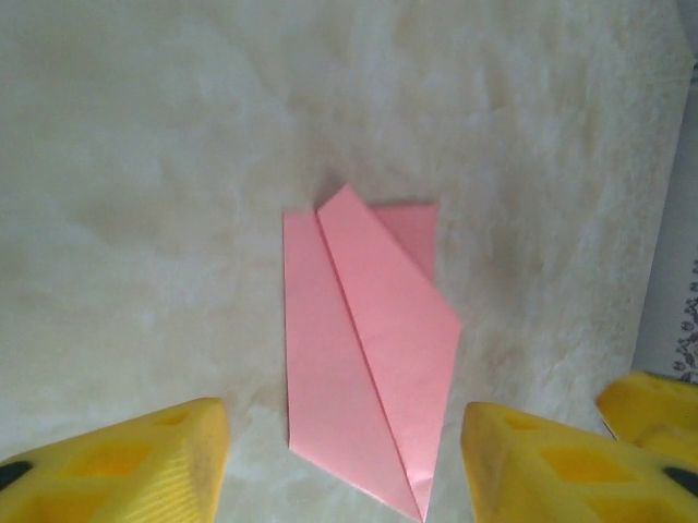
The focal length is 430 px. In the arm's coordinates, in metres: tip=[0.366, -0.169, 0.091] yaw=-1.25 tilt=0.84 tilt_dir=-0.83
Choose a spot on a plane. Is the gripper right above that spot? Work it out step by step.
Plane: pixel (364, 338)
Spot straight below the gripper: (189, 341)
Error right in the picture ~ 0.085 m
Error up in the picture ~ -0.018 m
Picture right, in the arm's axes = (cos(yaw), sin(yaw)) = (cos(-1.25), sin(-1.25)) = (0.315, -0.949)
Picture up, in the arm's axes = (-sin(yaw), cos(yaw)) = (0.949, 0.315)
Move = error right * picture right + error up * picture up = 0.085 * (0.315, -0.949) + (-0.018) * (0.949, 0.315) = (0.010, -0.086) m
Goal = tip + move = (0.366, -0.169) + (0.010, -0.086) = (0.376, -0.255) m
Distance to move = sqrt(0.010**2 + (-0.086)**2) = 0.087 m
Lined up (within 0.02 m)? 0.087 >= 0.02, so no
